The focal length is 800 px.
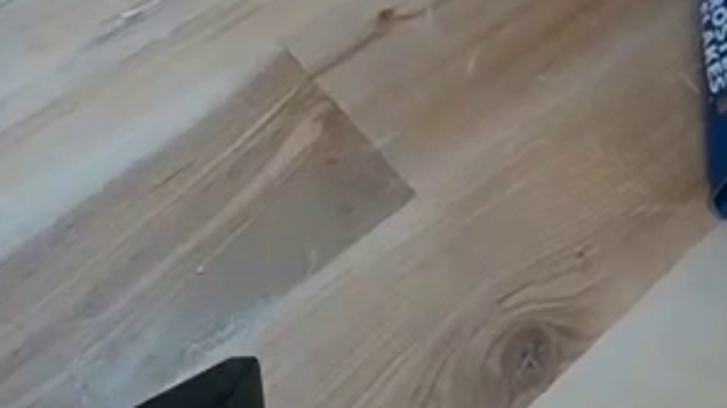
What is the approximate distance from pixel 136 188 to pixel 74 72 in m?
0.03

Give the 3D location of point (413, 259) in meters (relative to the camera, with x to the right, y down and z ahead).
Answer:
(0.010, 0.011, 0.151)

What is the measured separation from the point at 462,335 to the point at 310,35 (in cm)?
7.0

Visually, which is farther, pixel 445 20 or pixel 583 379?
pixel 445 20

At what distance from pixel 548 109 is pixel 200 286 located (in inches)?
3.26

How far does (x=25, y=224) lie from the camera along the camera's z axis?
14.2 cm

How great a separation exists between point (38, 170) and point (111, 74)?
2.4 cm

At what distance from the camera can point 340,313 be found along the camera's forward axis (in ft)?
0.47

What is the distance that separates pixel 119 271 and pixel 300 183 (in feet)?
0.12

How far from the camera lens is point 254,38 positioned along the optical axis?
0.17 metres

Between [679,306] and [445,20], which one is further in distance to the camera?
[445,20]

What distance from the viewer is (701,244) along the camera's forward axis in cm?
16.3

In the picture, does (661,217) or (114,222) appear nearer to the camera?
(114,222)

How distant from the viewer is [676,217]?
0.542 feet

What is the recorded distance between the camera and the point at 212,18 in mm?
167

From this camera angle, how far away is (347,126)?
161 mm

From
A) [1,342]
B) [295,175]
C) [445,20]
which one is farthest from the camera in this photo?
[445,20]

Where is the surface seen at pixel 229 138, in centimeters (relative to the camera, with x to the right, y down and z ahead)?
(-2.5, -1.2, 15.6)

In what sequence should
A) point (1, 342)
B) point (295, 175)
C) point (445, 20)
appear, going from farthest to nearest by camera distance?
point (445, 20) > point (295, 175) > point (1, 342)

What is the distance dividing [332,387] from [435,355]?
0.065ft

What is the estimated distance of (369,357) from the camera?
0.14 meters

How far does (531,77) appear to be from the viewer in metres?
0.17

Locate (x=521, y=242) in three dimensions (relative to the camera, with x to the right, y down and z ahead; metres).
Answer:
(0.032, 0.008, 0.157)
